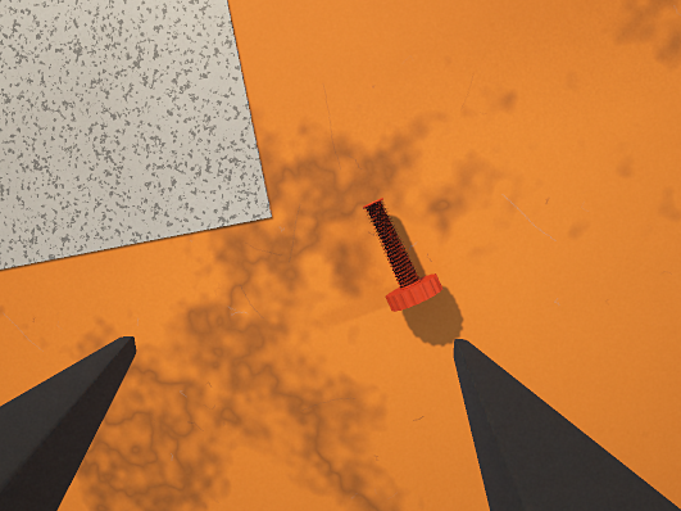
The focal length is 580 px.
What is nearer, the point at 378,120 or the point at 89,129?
the point at 378,120

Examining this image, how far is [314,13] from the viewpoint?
0.202 metres

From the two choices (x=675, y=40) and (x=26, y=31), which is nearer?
(x=675, y=40)

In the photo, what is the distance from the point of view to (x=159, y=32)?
215 millimetres

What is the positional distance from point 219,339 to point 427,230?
0.300ft

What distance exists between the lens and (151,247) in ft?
0.748

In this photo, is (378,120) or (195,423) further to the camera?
(195,423)

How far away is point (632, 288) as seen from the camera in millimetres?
191

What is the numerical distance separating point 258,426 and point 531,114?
0.153m

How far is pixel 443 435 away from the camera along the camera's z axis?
0.212 metres

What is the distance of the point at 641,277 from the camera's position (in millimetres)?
190

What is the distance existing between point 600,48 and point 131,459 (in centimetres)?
23.6

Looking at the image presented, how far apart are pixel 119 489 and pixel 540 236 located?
0.654 ft

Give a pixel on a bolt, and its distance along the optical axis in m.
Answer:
(400,263), 0.194 m

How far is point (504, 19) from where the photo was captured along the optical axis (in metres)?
0.189

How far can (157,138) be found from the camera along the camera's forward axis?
0.220 m

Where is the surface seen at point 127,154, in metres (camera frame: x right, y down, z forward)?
(-0.082, -0.039, 0.224)

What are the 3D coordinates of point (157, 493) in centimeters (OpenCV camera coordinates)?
(-7.7, 9.9, 24.2)
